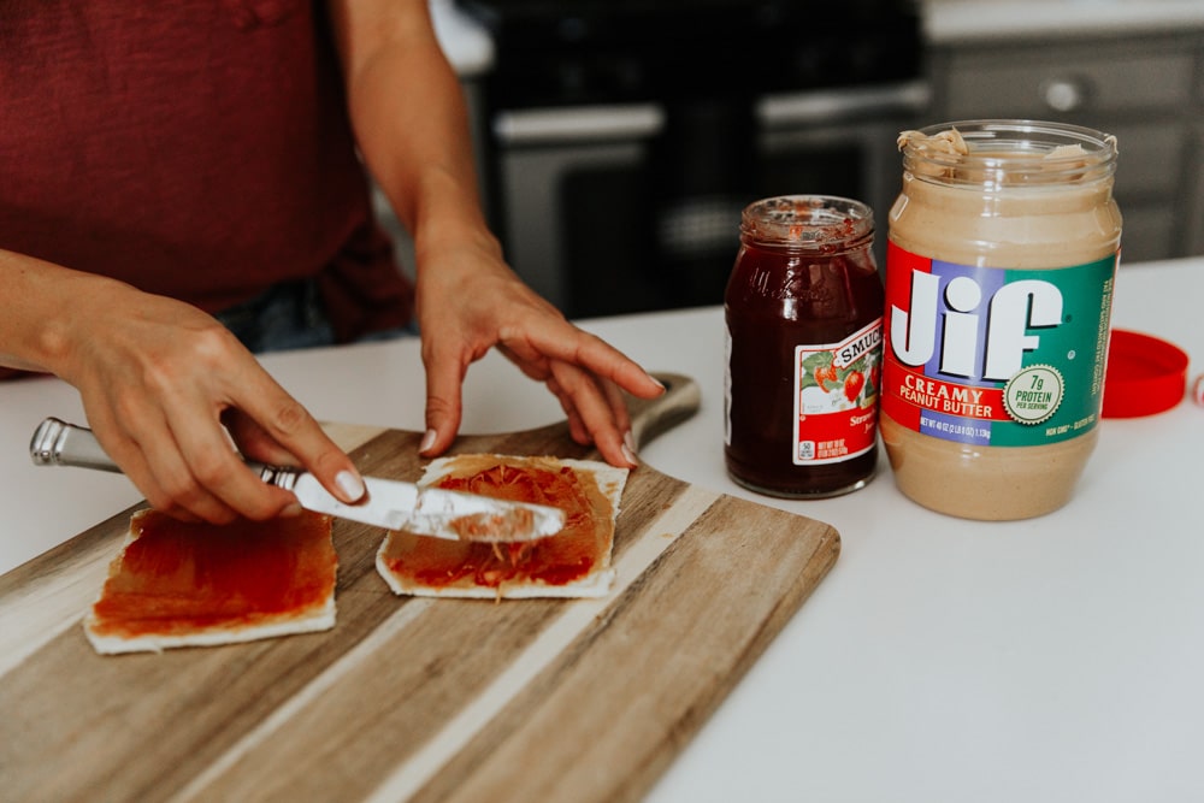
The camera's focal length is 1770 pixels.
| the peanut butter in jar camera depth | 722 millimetres |
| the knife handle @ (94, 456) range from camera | 759 millimetres |
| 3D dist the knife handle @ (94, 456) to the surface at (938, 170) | 378 millimetres |
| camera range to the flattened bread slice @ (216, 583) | 732 millimetres |
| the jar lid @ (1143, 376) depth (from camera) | 907 millimetres |
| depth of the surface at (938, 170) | 739 millimetres |
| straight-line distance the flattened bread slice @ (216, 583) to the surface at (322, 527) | 55 millimetres |
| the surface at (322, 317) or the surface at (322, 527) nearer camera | The surface at (322, 527) |
